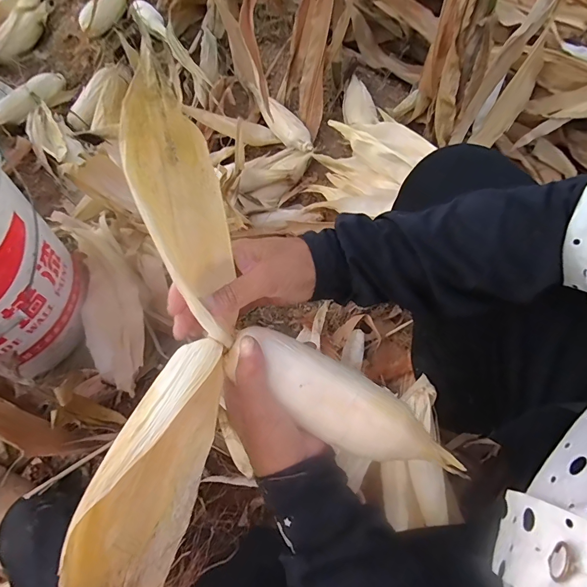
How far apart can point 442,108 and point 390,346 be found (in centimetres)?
42.1

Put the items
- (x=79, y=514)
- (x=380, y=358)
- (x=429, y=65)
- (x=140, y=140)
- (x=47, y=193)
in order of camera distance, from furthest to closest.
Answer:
1. (x=47, y=193)
2. (x=429, y=65)
3. (x=380, y=358)
4. (x=140, y=140)
5. (x=79, y=514)

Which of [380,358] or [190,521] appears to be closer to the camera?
[190,521]

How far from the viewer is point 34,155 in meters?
0.897

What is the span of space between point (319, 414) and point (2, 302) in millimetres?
454

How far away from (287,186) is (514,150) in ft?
1.520

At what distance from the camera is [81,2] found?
108.1 centimetres

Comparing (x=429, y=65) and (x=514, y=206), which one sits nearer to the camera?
(x=514, y=206)

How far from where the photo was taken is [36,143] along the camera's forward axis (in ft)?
2.887

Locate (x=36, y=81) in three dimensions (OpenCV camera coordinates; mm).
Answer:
(-672, -557, 987)

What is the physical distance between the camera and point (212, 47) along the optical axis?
2.856 feet

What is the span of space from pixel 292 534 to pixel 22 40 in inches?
57.39

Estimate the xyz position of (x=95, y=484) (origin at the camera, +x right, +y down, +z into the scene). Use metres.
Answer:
(-0.110, 0.106, 0.210)

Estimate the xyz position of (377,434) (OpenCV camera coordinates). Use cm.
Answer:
(6.4, 10.8, 29.0)

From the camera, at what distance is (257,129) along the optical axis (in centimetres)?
83.6

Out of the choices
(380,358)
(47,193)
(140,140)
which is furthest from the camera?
(47,193)

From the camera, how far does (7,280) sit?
0.482 meters

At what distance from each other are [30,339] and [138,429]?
1.433 feet

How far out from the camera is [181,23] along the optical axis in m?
0.984

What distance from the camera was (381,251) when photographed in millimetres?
293

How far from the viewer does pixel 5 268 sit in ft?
1.576

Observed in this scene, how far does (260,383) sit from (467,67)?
2.010 ft

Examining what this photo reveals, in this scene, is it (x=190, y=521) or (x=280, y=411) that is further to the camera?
(x=280, y=411)
